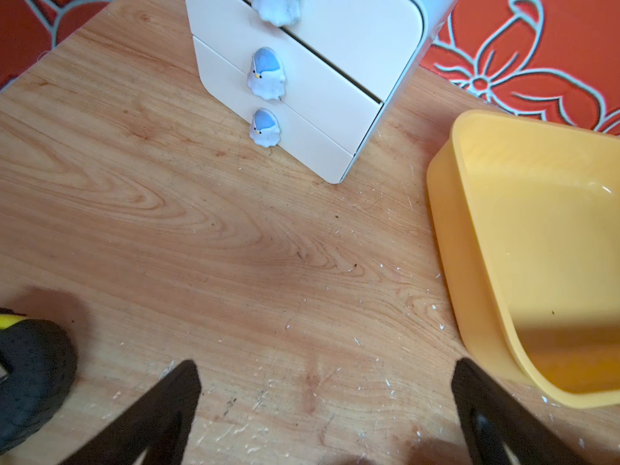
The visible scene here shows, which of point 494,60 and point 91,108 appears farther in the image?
point 494,60

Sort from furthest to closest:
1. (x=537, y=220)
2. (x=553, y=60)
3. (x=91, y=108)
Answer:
(x=553, y=60) → (x=537, y=220) → (x=91, y=108)

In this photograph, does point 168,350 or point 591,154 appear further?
point 591,154

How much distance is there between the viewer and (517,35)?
1.129ft

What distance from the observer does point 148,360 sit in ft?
0.623

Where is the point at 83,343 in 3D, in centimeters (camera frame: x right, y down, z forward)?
(-15.3, 7.0, 18.6)

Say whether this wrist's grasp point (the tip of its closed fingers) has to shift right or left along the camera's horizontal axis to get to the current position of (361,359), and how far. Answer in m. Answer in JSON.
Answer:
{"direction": "right", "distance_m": 0.039}

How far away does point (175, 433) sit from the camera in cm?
8.8

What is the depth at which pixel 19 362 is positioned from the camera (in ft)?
0.493

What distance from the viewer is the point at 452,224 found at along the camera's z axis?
0.236m

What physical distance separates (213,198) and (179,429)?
181mm

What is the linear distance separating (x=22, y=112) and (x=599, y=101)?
0.713 metres

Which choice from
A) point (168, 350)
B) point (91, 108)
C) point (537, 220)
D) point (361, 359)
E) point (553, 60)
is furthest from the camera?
point (553, 60)

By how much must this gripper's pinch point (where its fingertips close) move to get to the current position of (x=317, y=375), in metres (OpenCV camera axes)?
(0.002, 0.058, 0.113)

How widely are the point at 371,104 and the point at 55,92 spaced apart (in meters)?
0.280

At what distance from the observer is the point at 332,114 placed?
7.87 inches

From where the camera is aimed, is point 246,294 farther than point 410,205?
No

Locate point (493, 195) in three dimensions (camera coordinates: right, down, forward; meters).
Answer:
(0.224, -0.042, 0.305)

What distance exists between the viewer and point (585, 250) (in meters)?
0.303

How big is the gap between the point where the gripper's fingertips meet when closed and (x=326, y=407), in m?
0.132

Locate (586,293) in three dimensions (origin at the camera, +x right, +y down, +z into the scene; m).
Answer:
(0.312, 0.064, 0.279)

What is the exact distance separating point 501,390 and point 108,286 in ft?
0.787

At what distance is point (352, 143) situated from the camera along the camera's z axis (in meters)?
0.210

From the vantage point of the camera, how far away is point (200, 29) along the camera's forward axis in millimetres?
216

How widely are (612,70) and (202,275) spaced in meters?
0.587

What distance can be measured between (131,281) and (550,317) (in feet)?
1.277

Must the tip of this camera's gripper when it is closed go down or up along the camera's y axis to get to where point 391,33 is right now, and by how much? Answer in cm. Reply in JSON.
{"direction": "up", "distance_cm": 15.1}
